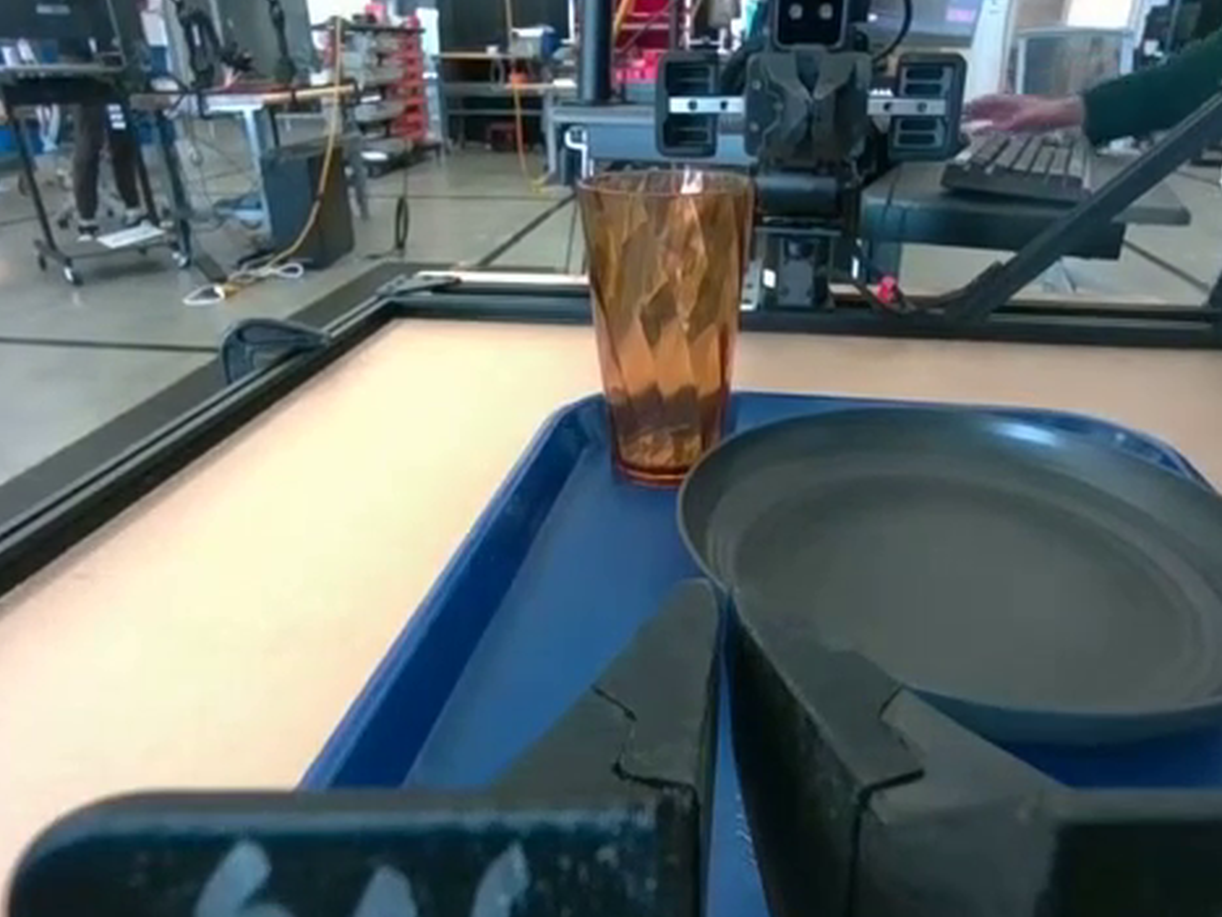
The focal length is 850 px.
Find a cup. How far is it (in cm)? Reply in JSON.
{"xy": [669, 215], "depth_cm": 40.6}
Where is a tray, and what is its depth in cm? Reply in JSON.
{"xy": [570, 563], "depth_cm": 41.1}
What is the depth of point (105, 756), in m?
0.300
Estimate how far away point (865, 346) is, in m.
0.702
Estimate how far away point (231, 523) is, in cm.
44.7
